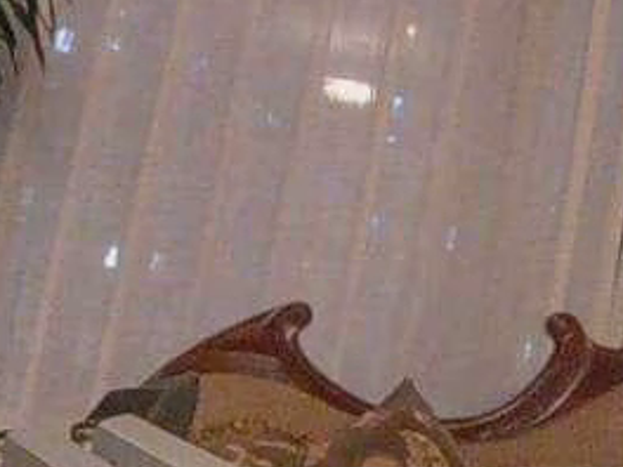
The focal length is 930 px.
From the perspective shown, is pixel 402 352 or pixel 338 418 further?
pixel 402 352

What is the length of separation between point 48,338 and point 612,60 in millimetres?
1743

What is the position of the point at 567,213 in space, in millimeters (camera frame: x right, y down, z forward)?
(721, -58, 2581)

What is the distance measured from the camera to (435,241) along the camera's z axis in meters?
2.581

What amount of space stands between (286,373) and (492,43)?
1.181m

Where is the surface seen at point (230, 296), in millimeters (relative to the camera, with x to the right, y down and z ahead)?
(-218, 167, 2577)

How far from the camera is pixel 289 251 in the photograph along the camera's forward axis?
2.578 meters

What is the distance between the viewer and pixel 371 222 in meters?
2.579

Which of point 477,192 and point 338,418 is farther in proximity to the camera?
point 477,192

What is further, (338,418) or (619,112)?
(619,112)

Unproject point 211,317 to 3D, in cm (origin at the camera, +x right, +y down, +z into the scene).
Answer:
(-26.9, 22.4, 257.6)

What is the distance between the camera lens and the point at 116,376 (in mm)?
2517

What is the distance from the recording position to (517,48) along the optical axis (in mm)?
2584

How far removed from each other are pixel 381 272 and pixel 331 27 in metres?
0.698

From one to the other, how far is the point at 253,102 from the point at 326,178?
0.291m

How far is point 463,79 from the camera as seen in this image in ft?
8.462

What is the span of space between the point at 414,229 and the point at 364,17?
611mm

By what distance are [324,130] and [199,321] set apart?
0.624 m

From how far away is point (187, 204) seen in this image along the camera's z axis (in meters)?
2.573

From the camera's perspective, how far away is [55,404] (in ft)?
8.296

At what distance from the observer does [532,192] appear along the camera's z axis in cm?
258.1
